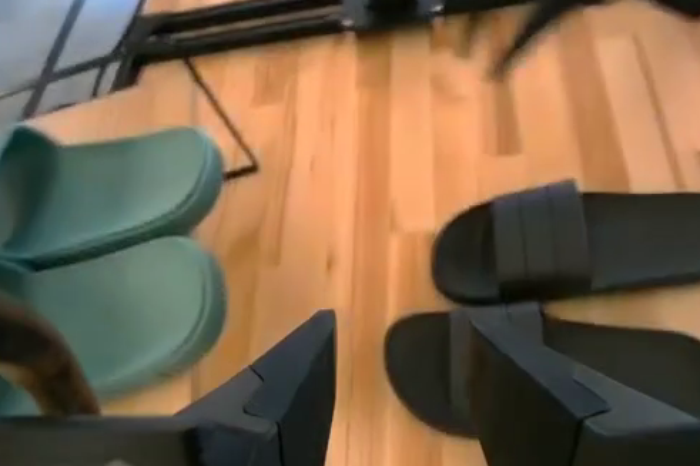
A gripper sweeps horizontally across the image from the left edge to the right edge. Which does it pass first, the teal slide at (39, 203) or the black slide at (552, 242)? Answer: The teal slide.
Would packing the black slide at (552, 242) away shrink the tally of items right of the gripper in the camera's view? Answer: Yes.
